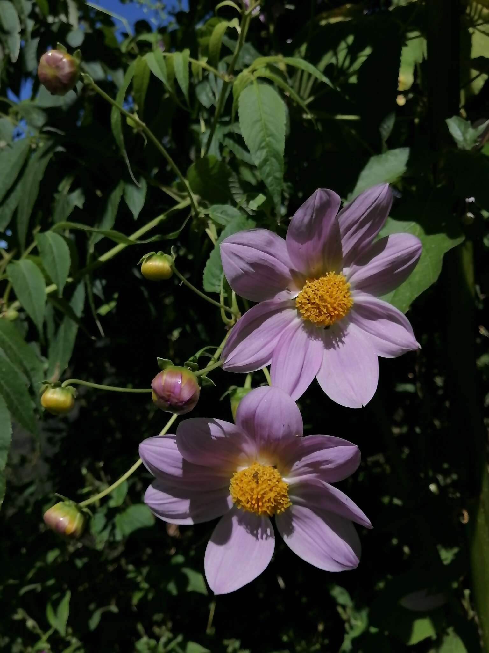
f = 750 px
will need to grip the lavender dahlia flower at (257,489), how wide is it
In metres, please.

0.104 m

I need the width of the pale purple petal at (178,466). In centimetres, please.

2.1 cm

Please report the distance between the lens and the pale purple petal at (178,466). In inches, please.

12.3 in

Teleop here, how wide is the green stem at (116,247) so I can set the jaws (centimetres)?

0.3 cm

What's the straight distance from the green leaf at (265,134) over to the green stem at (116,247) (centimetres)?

10.2 cm

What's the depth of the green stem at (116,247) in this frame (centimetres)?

36.7 cm

